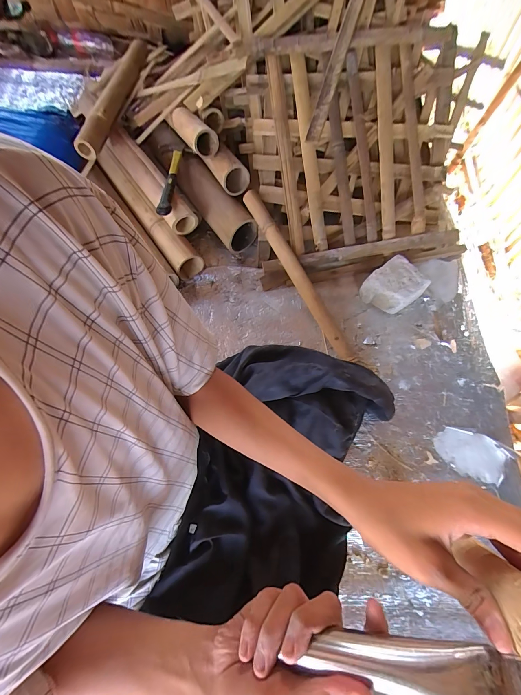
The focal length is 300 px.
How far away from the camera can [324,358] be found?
62.0 centimetres

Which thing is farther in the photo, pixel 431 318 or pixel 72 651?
pixel 431 318

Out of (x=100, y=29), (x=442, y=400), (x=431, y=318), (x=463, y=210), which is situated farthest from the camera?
(x=463, y=210)

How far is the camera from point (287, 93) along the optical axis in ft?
2.61

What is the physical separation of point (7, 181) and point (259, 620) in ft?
1.13

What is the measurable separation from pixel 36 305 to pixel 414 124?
3.281 ft

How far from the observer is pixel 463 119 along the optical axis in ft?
6.40

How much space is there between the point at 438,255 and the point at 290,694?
3.158 ft

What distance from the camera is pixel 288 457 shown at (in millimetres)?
312

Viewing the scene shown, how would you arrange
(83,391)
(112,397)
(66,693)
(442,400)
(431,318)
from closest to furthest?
1. (83,391)
2. (112,397)
3. (66,693)
4. (442,400)
5. (431,318)

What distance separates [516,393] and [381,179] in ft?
3.18

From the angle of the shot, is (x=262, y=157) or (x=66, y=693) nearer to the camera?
(x=66, y=693)

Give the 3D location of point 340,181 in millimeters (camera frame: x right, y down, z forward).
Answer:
(212, -433, 810)

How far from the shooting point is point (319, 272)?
840 millimetres

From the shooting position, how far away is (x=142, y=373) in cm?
27.5

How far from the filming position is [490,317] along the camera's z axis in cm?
128.3

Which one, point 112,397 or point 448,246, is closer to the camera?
point 112,397

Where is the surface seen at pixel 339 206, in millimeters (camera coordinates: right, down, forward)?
(217, -378, 828)

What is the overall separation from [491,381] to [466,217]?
1335mm

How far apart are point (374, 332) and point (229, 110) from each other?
737 mm

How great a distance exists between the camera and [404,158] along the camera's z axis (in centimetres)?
85.5

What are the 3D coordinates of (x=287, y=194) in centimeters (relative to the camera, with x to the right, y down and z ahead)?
(7.2, -38.8, 79.3)

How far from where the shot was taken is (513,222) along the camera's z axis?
5.238 ft
